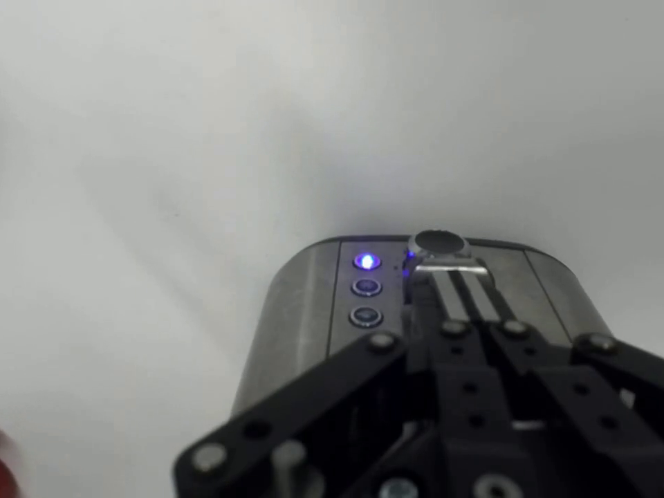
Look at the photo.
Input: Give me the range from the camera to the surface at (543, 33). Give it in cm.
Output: 21.6 cm
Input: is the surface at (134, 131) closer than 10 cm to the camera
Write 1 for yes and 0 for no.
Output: 0
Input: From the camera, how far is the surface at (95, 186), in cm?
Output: 26.2 cm
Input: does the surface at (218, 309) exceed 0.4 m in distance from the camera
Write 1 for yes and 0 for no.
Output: 0
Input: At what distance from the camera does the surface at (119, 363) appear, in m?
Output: 0.303 m
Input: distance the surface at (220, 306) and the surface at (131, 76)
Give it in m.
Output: 0.123 m
